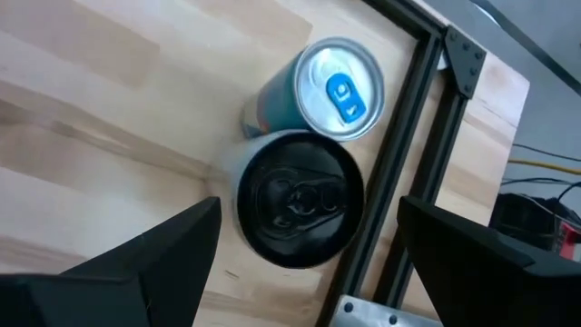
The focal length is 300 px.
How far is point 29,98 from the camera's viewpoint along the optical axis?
21.3 centimetres

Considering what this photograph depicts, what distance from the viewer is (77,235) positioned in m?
0.223

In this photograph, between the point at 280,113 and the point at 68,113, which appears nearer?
the point at 280,113

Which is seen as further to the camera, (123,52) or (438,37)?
(438,37)

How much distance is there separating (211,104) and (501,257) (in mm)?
232

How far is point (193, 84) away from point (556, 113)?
2150mm

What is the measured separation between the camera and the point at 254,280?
267 mm

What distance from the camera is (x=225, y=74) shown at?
0.846ft

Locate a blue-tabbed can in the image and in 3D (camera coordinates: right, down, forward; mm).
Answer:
[331,89], at (21, -35, 144)

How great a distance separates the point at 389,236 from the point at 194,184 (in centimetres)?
20.3

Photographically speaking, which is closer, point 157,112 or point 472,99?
point 157,112

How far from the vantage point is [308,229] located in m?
0.118

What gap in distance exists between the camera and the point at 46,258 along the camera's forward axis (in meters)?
0.216

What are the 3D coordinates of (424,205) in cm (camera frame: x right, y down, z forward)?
(4.4, 1.4, 9.4)

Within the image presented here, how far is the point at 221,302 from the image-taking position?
0.257 metres

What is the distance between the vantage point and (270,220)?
11.4 cm

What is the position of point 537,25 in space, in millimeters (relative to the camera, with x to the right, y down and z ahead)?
(1382, -745, 1619)

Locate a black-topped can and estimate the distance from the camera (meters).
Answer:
[300, 202], 0.117 meters

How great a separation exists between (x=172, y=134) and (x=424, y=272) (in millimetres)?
214
